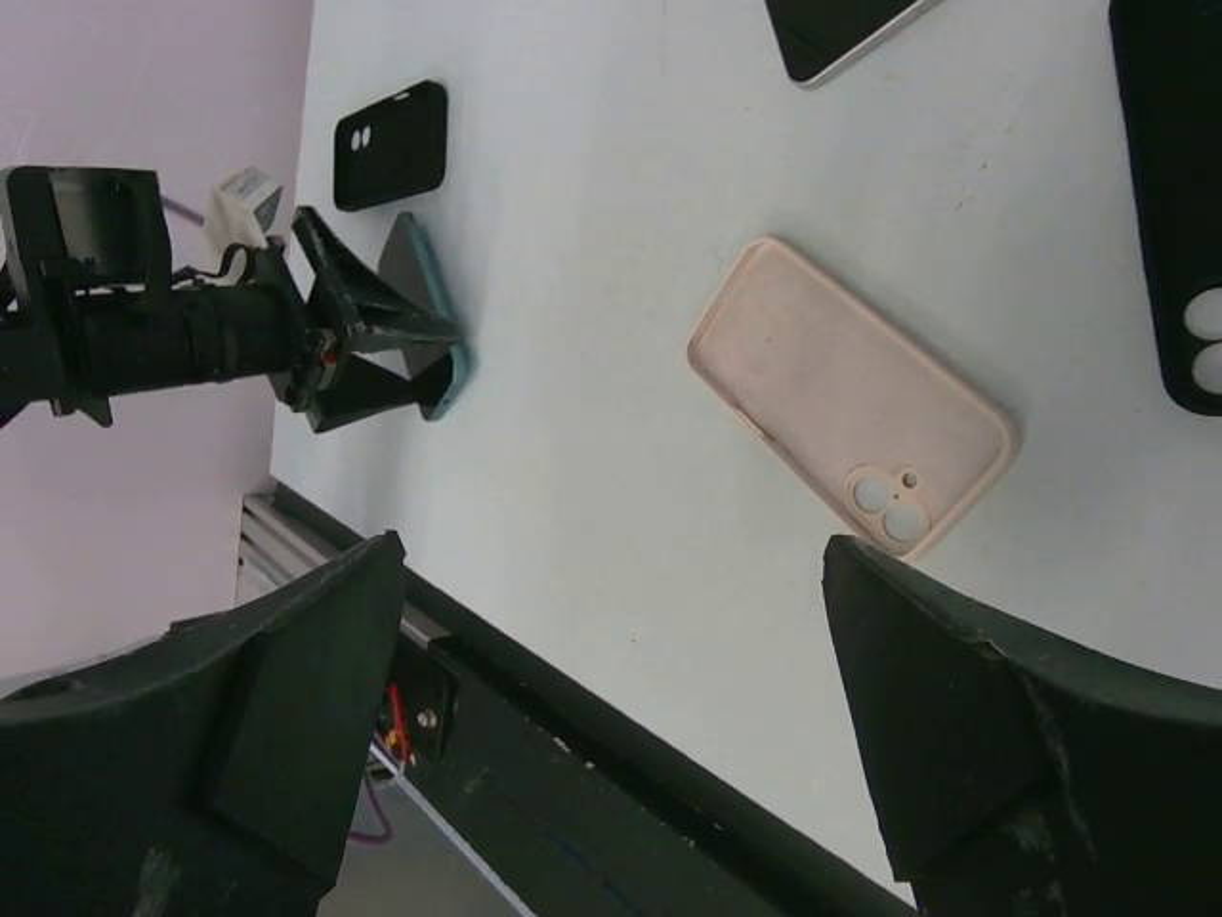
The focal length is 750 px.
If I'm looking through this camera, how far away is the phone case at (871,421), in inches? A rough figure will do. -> 12
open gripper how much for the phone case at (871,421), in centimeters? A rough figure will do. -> 8
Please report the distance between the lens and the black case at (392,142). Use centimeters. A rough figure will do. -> 57
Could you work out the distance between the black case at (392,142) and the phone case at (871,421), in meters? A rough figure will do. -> 0.44
